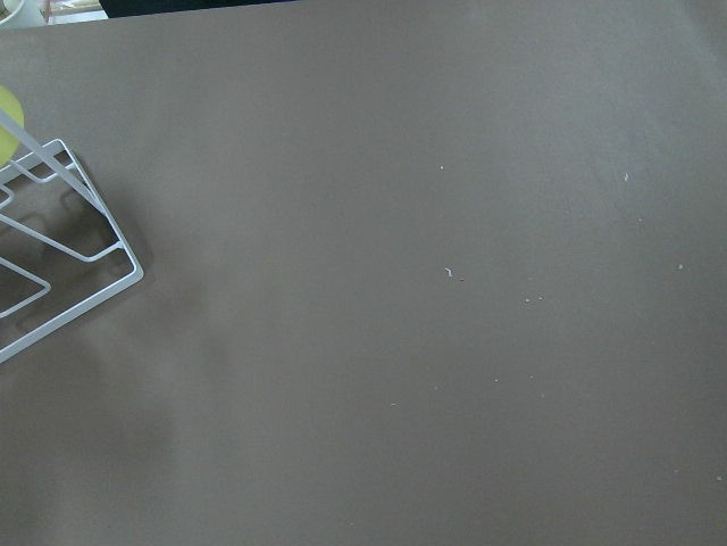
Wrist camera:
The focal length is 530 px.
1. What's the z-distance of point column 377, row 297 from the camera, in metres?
0.387m.
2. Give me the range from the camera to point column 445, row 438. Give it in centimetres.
35.9cm.
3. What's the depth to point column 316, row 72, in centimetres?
44.3cm.
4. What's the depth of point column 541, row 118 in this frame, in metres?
0.434m.
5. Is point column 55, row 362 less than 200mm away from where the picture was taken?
No.
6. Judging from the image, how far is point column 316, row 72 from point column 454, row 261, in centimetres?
19.8cm.
